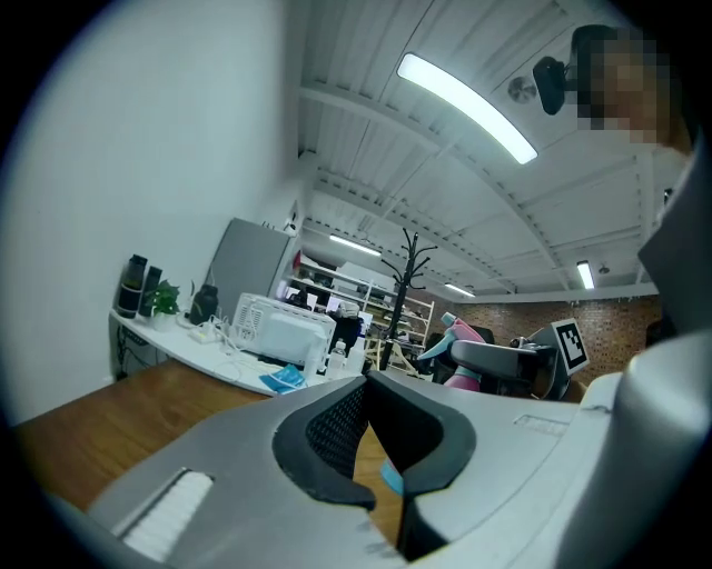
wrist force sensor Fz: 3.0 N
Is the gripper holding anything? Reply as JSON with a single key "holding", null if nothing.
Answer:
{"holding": null}
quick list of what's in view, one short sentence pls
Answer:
There's a white desk with bottles, a potted plant and a blue packet, plus a black coat rack, shelves, a black-and-white marker, ceiling lights and part of a person.
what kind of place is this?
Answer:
indoor workshop or lab space
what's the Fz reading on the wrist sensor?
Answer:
3.0 N
Tell me how far into the scene the bottle at [466, 332] sits, measured from the camera. Reply in plain English.
Answer:
The camera is separated from the bottle at [466, 332] by 18 centimetres.
